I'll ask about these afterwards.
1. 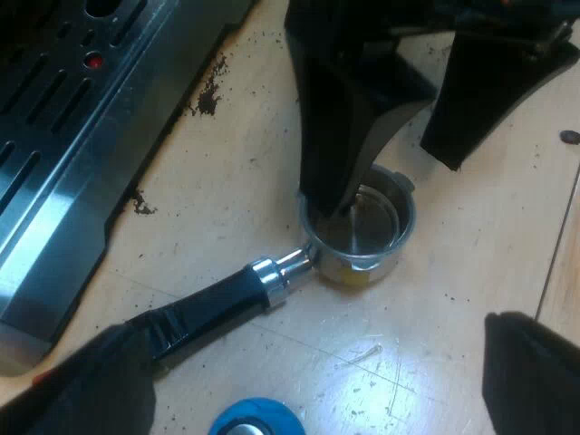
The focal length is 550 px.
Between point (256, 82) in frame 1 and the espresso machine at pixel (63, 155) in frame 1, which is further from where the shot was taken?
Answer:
Point (256, 82) in frame 1.
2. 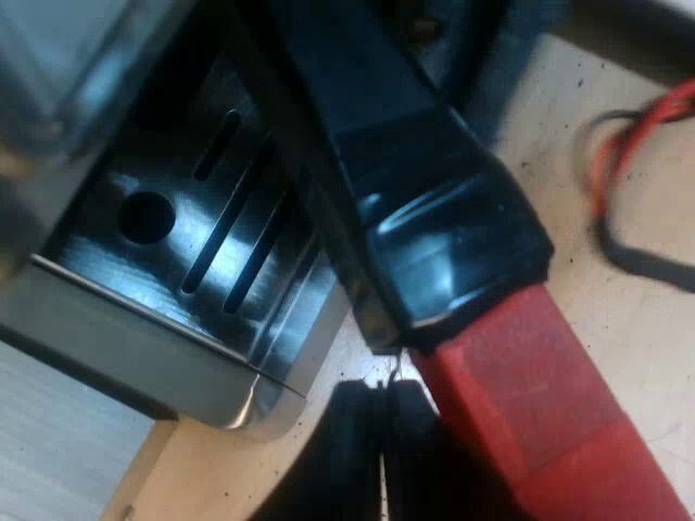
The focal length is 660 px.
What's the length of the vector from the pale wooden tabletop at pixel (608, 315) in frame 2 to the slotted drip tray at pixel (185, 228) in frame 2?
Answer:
About 193 millimeters.
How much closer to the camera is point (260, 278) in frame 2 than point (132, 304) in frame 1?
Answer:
78 millimeters.
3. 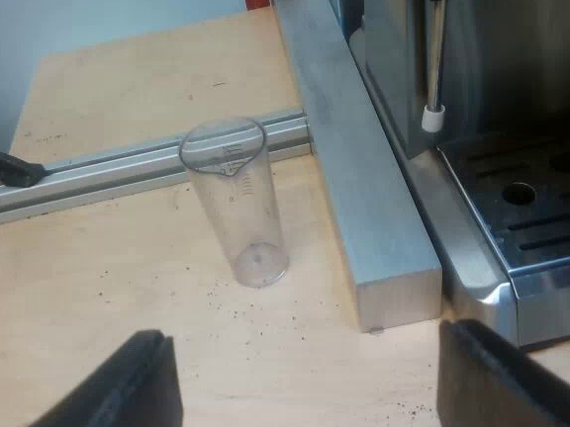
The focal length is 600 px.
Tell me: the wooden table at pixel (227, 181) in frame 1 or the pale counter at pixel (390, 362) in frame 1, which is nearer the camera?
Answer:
The pale counter.
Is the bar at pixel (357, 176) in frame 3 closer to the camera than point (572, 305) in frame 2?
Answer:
No.
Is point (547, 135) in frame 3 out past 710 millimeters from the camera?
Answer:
No.
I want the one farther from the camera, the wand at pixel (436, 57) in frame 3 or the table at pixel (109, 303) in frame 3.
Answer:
The table.
